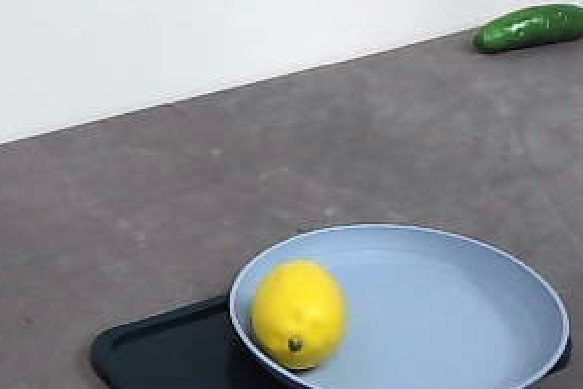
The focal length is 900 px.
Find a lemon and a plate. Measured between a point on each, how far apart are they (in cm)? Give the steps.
Lemon: at (300, 304), depth ≈ 52.4 cm
Plate: at (459, 328), depth ≈ 58.1 cm
Offset across the image ≈ 11.1 cm
Depth offset = 58.1 - 52.4 = 5.7 cm
Straight-line distance = sqrt(offset across the image^2 + depth offset^2) = sqrt(11.1^2 + 5.7^2) = 12.5 cm
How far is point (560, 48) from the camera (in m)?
1.05
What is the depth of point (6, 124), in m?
0.85
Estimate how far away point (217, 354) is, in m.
0.57
